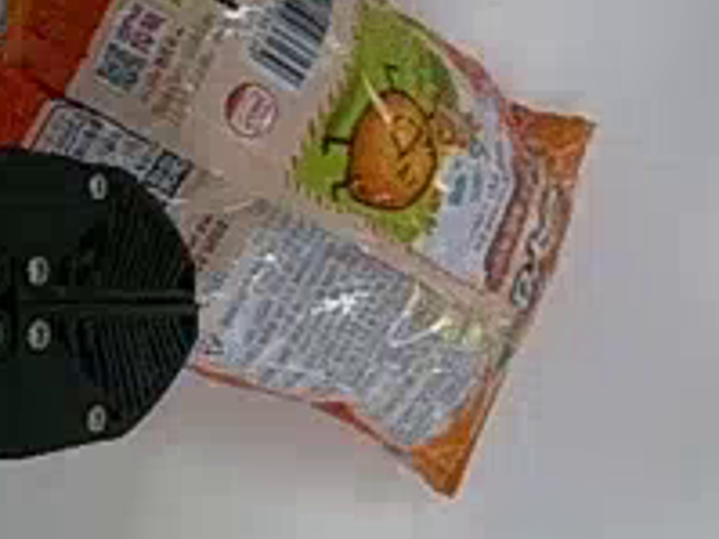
* **camera range to the spot at [652, 486] (mm):** 449
* **camera range to the spot at [652, 522] (mm):** 453
* **camera range to the spot at [345, 468] (mm):** 335
* **camera range to the spot at [305, 486] (mm):** 326
